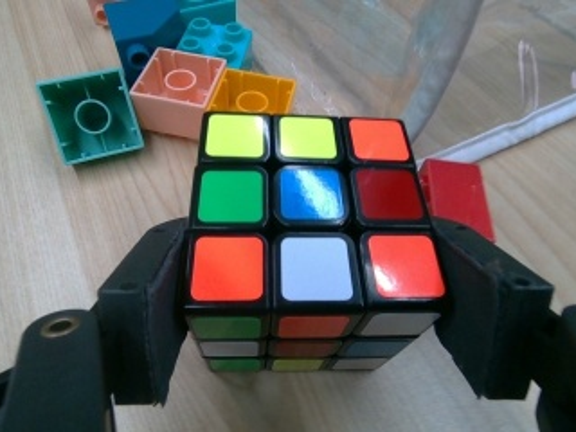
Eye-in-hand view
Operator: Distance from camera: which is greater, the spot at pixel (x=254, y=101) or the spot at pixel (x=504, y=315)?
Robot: the spot at pixel (x=254, y=101)
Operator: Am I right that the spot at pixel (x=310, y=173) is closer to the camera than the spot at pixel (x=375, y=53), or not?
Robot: yes
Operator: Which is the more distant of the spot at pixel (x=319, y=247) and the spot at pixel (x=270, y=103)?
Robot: the spot at pixel (x=270, y=103)
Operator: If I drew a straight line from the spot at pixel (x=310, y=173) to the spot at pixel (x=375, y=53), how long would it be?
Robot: 15.9 centimetres
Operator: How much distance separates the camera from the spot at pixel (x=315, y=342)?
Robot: 8.7 centimetres
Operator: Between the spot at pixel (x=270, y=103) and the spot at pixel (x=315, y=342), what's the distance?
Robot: 11.3 centimetres
